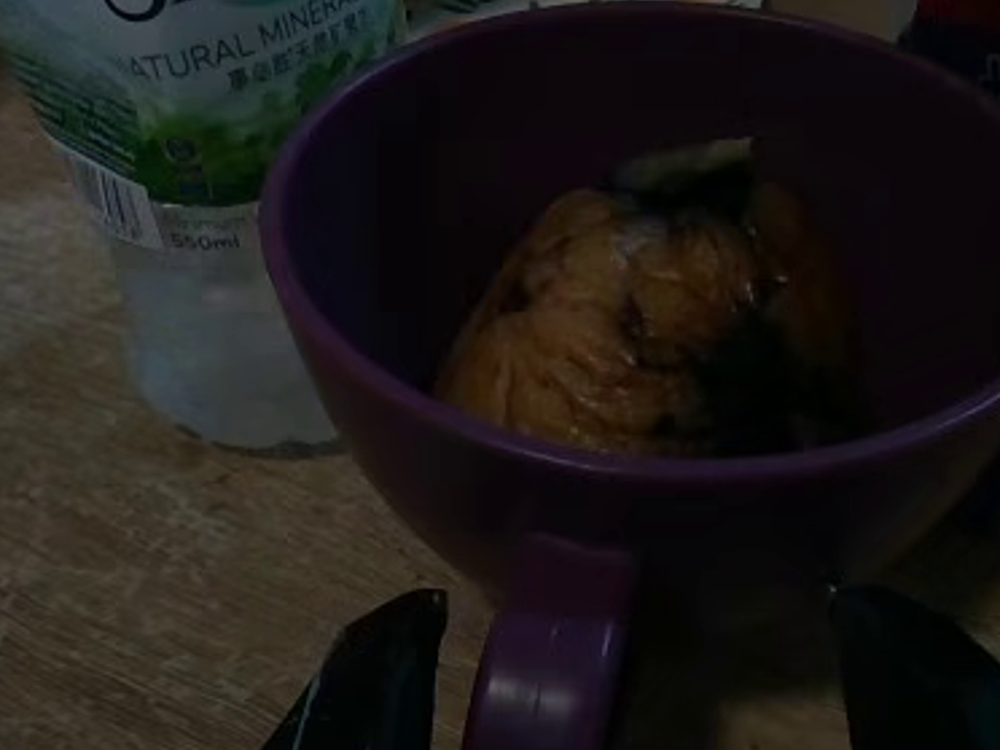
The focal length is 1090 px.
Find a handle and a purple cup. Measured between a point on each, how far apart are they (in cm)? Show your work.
Handle: at (541, 716), depth ≈ 10.0 cm
Purple cup: at (541, 509), depth ≈ 10.6 cm
Gap in the image plane ≈ 1.8 cm
Depth gap = 10.6 − 10.0 = 0.6 cm
Total distance = √(gap in the image plane² + depth gap²) = √(1.8² + 0.6²) = 1.9 cm
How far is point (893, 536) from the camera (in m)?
0.12
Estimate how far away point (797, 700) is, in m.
0.16
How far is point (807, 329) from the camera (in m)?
0.15
